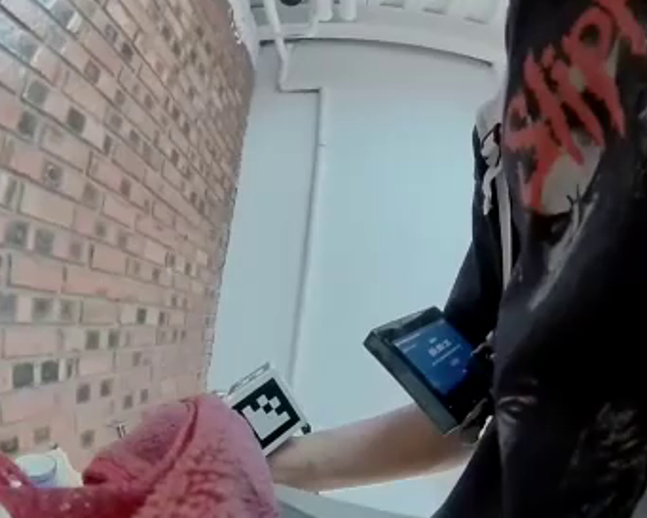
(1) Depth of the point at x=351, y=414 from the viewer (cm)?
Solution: 112.7cm from the camera.
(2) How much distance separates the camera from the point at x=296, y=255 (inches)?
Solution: Roughly 51.4in.
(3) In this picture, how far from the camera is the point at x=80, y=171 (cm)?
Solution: 45.1cm, roughly.
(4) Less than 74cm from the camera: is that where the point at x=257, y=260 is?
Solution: no
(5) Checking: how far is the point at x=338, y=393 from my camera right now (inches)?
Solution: Around 45.2in.
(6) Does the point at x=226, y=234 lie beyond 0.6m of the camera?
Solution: yes
